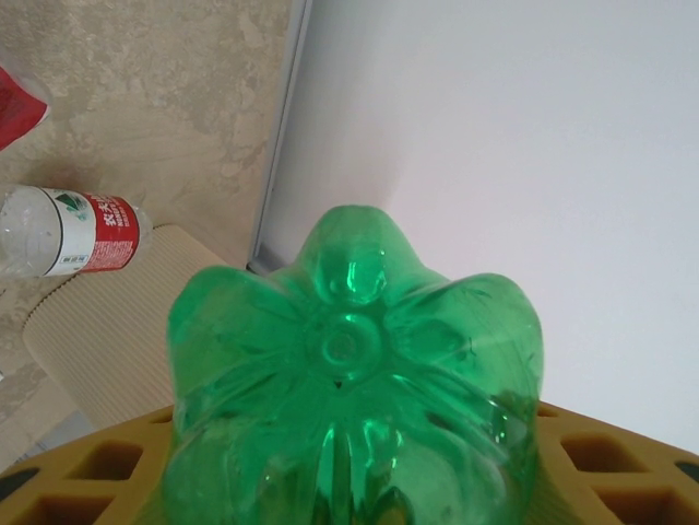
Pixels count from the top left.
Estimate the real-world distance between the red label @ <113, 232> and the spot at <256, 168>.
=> Around 28.7 centimetres, point to point.
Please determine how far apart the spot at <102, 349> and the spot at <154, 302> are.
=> 6.2 centimetres
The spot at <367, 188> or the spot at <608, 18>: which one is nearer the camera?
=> Looks like the spot at <608, 18>.
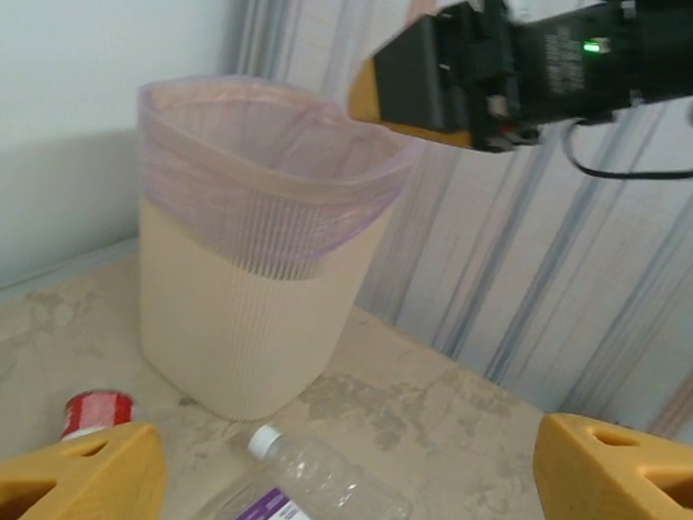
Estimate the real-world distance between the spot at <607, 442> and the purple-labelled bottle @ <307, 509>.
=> Around 43.4 centimetres, point to point.
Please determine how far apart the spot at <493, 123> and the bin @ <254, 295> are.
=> 26.8 centimetres
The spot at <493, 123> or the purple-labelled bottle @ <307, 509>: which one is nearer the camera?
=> Looks like the spot at <493, 123>.
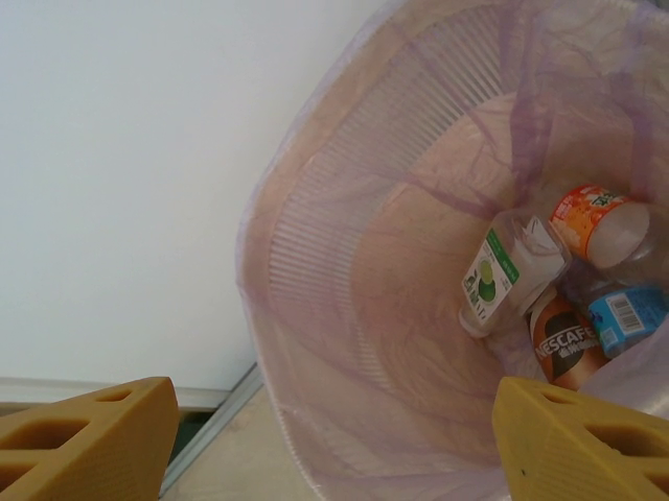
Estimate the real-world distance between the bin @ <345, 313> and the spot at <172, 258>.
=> Around 37.0 centimetres, point to point.
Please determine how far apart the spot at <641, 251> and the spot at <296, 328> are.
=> 26.1 centimetres
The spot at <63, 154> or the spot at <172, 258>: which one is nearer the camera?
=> Looks like the spot at <63, 154>.
